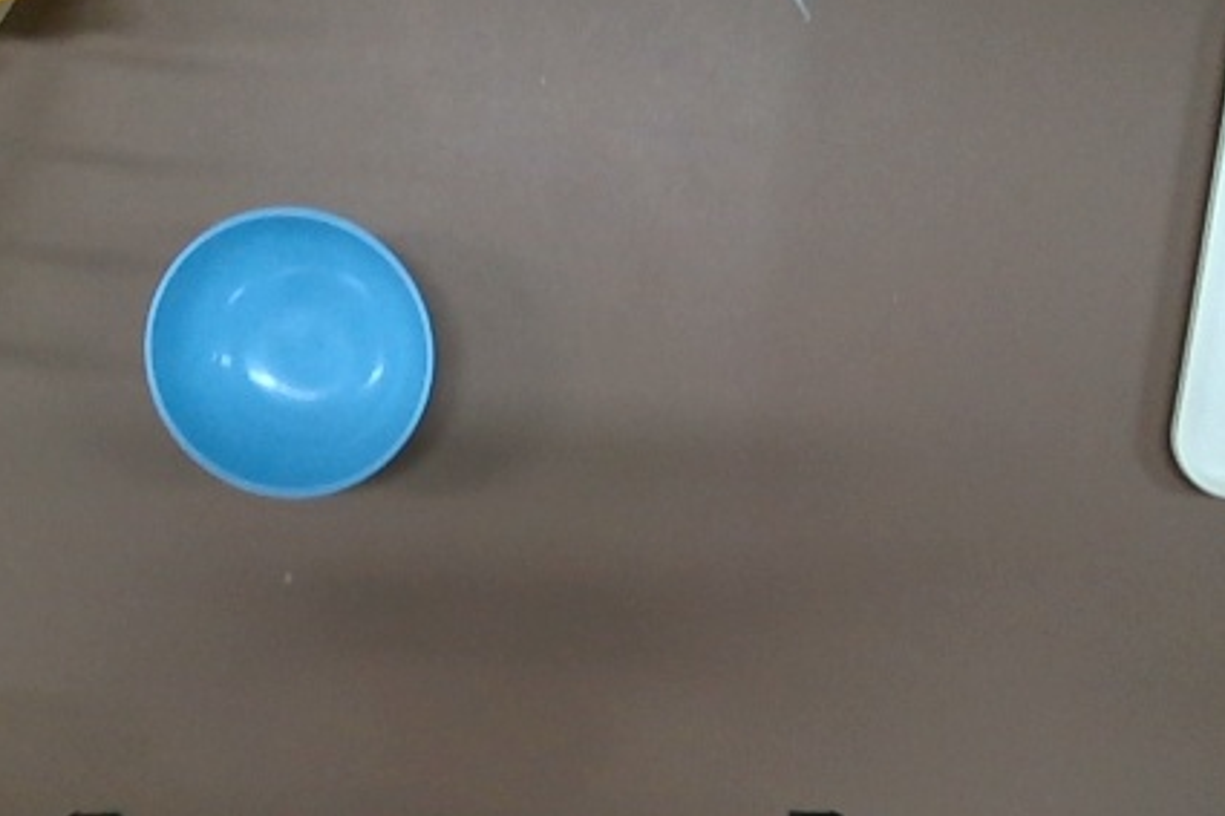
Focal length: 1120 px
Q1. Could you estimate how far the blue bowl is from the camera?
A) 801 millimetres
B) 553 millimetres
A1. B

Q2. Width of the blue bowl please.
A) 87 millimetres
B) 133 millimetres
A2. B

